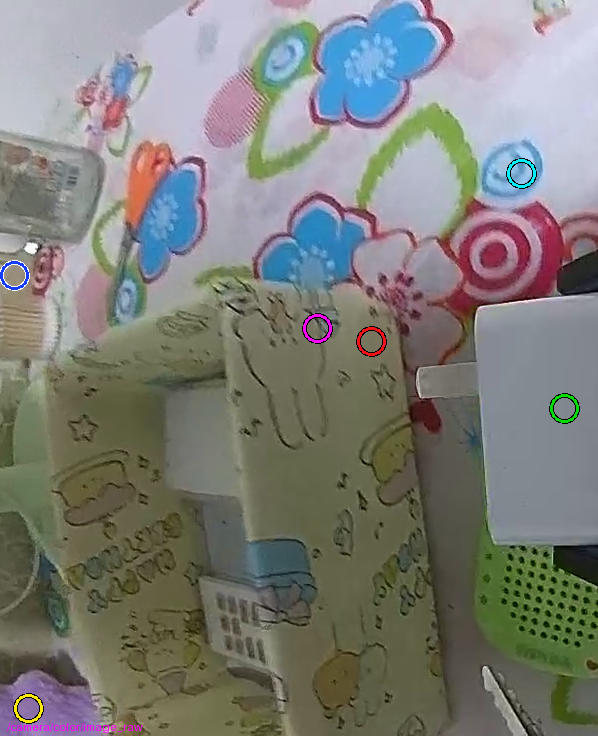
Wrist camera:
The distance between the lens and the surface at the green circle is 9 cm.
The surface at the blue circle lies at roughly 54 cm from the camera.
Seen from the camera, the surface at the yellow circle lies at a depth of 42 cm.
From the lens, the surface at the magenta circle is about 21 cm away.
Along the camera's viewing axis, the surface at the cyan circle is 22 cm out.
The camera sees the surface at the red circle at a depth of 23 cm.
